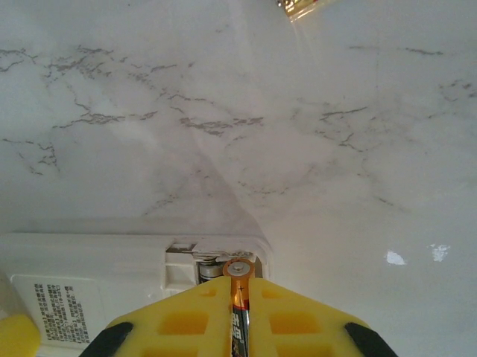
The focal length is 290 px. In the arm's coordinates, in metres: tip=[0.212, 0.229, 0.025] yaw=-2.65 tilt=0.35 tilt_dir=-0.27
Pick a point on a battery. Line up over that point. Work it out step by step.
Battery: pixel (238, 301)
Going straight down, the gripper lands at: (247, 277)
Error right in the picture ~ 0.001 m
Error up in the picture ~ 0.000 m
Picture right, in the arm's axes = (cos(yaw), sin(yaw)) = (cos(-2.65), sin(-2.65)) = (-0.882, -0.472)
Picture up, in the arm's axes = (-sin(yaw), cos(yaw)) = (0.472, -0.882)
Move = error right * picture right + error up * picture up = 0.001 * (-0.882, -0.472) + 0.000 * (0.472, -0.882) = (-0.001, 0.000) m
Target = tip + move = (0.212, 0.229) + (-0.001, 0.000) = (0.211, 0.229) m
Distance to move = sqrt((-0.001)**2 + 0.000**2) = 0.001 m
Lined up already (within 0.02 m)? 0.001 < 0.02, so yes
